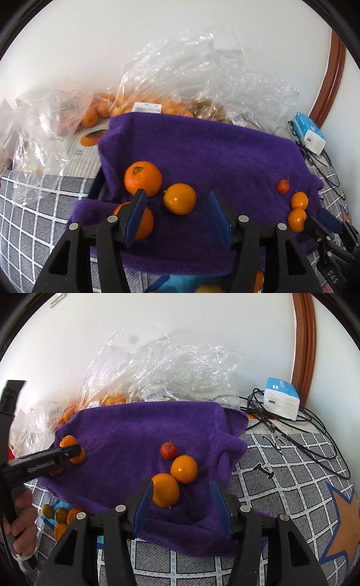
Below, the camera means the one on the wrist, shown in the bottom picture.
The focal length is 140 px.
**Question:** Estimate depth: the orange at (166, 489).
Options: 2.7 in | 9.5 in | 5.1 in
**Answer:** 5.1 in

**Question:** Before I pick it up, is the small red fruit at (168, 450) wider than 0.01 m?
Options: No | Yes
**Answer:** Yes

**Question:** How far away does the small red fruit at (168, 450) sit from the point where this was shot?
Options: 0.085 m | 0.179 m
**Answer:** 0.179 m

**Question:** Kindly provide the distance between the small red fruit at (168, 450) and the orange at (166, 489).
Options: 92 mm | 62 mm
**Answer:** 62 mm

